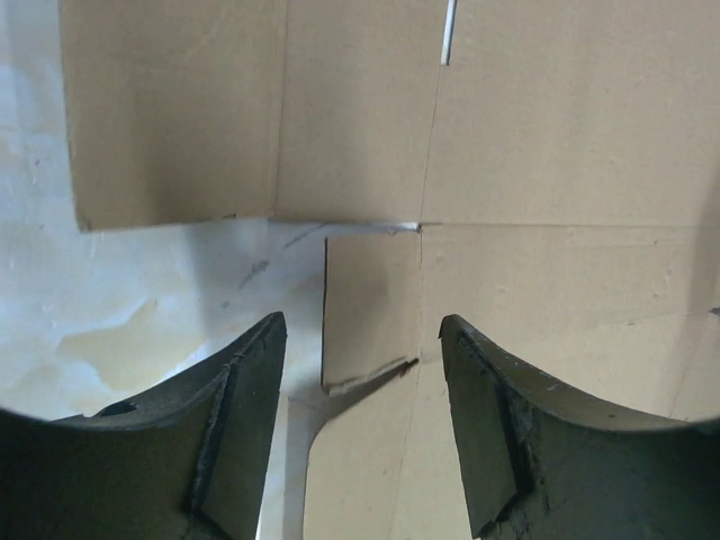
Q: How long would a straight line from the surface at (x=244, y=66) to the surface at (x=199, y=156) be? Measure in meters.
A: It comes to 0.031 m.
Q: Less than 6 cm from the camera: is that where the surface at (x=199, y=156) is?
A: No.
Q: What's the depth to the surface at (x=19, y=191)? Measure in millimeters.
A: Looks like 118 mm.
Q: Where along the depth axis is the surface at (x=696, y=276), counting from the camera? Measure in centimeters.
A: 29.7 cm from the camera.
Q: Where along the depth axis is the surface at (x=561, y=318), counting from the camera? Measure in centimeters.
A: It's 24.1 cm away.
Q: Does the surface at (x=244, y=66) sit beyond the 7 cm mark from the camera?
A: Yes.
